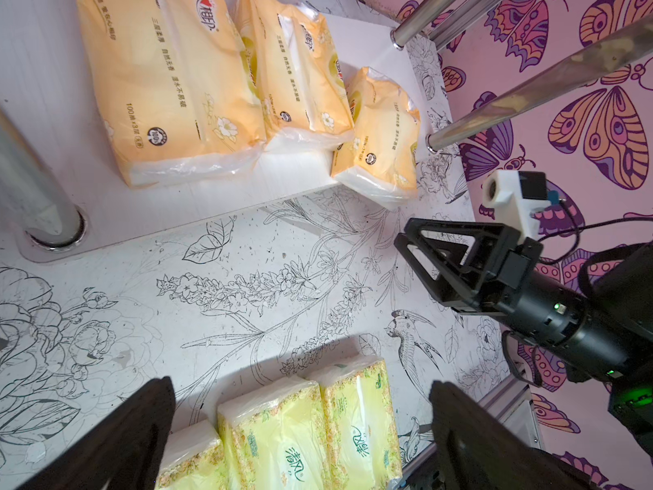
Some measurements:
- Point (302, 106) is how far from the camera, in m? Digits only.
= 0.246
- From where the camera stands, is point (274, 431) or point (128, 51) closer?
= point (128, 51)
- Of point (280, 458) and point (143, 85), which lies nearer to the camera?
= point (143, 85)
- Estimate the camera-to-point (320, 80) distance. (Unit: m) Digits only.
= 0.263
